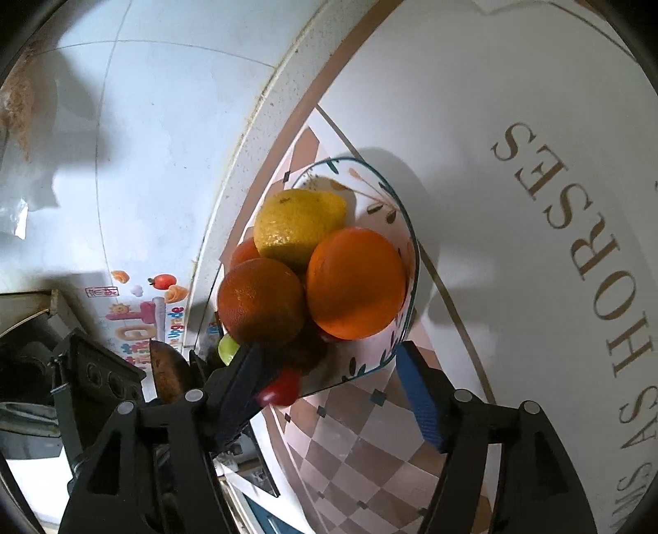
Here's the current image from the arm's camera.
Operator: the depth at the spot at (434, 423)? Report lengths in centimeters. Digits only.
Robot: 7
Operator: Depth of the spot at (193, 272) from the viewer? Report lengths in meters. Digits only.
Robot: 0.47
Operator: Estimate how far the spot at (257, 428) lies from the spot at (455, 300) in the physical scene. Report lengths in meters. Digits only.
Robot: 0.40
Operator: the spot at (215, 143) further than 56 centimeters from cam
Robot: No
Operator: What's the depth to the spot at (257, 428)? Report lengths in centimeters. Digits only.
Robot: 38
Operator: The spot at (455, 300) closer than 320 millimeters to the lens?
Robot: Yes
